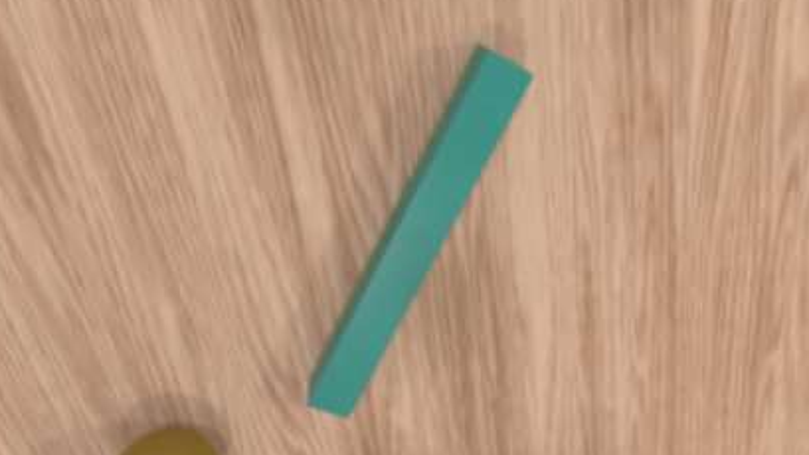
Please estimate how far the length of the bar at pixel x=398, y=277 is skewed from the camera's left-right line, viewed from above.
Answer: Approximately 64°.
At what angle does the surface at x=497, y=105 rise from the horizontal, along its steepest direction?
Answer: Approximately 0°.
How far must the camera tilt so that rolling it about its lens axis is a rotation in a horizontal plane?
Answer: Approximately 24°.
